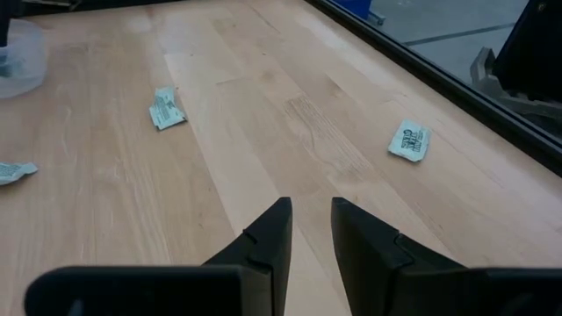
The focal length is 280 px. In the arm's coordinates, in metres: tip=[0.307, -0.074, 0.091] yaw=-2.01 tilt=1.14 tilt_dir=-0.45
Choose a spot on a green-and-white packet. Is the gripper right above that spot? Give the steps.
Green-and-white packet: at (167, 115)
Where the gripper would land: (295, 301)
Error right in the picture: about -0.132 m
Error up in the picture: about 0.182 m
Picture right, in the arm's axes = (cos(yaw), sin(yaw)) = (cos(-2.01), sin(-2.01)) = (-0.425, -0.905)
Picture up, in the arm's axes = (-sin(yaw), cos(yaw)) = (0.905, -0.425)
Move = error right * picture right + error up * picture up = -0.132 * (-0.425, -0.905) + 0.182 * (0.905, -0.425) = (0.221, 0.042) m
Target = tip + move = (0.307, -0.074) + (0.221, 0.042) = (0.528, -0.032) m
Distance to move = sqrt(0.221^2 + 0.042^2) = 0.225 m
Lined up (within 0.02 m)? 0.225 >= 0.02, so no
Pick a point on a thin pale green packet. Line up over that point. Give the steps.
Thin pale green packet: at (410, 140)
Where the gripper would land: (295, 301)
Error right in the picture: about 0.124 m
Error up in the picture: about 0.158 m
Picture right, in the arm's axes = (cos(yaw), sin(yaw)) = (cos(-2.01), sin(-2.01)) = (-0.425, -0.905)
Picture up, in the arm's axes = (-sin(yaw), cos(yaw)) = (0.905, -0.425)
Move = error right * picture right + error up * picture up = 0.124 * (-0.425, -0.905) + 0.158 * (0.905, -0.425) = (0.090, -0.179) m
Target = tip + move = (0.307, -0.074) + (0.090, -0.179) = (0.397, -0.253) m
Distance to move = sqrt(0.090^2 + (-0.179)^2) = 0.200 m
Lined up before moving (within 0.02 m)? 0.200 >= 0.02, so no
